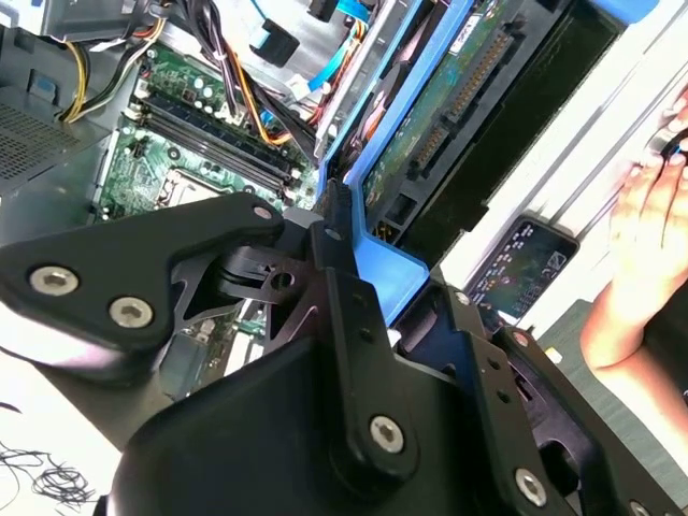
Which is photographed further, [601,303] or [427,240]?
[601,303]

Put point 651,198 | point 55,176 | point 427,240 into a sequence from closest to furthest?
point 427,240 < point 55,176 < point 651,198

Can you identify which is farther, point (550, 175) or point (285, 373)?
point (550, 175)

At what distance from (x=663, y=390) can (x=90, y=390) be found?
714mm

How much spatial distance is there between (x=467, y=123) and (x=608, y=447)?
3.35 inches

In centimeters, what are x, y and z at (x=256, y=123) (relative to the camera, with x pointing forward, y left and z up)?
(33.3, 6.8, 10.4)

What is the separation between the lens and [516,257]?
0.46m

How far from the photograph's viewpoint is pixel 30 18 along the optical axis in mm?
209

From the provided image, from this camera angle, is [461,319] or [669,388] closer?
[461,319]

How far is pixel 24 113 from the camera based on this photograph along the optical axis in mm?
344

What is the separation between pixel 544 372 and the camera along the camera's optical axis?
4.17 inches

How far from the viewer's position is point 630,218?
0.41 m

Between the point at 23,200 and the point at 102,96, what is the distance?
12.1cm

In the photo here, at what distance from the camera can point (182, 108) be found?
14.38 inches

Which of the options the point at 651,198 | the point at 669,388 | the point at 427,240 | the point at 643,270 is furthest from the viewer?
the point at 669,388

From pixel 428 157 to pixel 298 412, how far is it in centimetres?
8.4

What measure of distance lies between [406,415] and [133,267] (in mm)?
53

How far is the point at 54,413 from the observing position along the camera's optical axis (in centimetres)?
6.3

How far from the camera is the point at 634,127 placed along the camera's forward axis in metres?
0.40

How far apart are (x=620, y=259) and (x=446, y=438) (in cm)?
45.9

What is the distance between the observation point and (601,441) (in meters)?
0.09

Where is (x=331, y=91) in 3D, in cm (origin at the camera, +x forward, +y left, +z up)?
(30.3, 0.8, 11.7)

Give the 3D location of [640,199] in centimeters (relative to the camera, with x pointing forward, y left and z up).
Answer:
(40.2, -28.4, 5.4)
